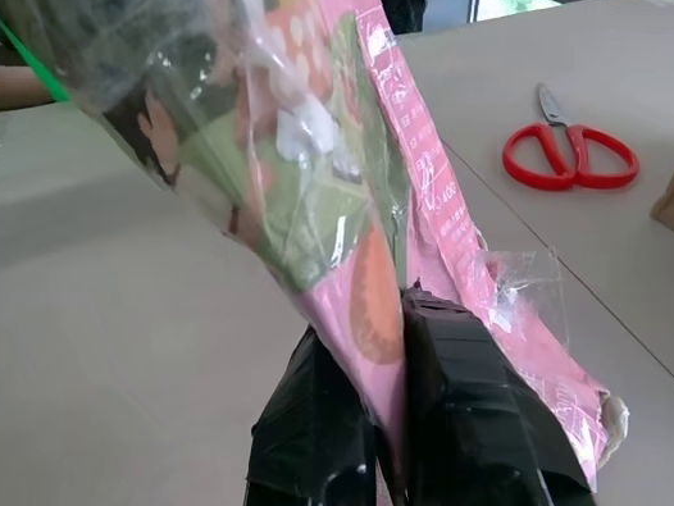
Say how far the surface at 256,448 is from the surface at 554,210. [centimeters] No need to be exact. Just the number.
33

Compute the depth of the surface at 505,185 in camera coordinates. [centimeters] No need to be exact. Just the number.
37

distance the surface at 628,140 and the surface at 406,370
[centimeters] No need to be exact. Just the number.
41

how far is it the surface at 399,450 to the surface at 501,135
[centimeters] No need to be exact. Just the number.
39

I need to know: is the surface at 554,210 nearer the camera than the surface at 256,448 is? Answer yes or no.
no

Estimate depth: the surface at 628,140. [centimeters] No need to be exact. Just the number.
40

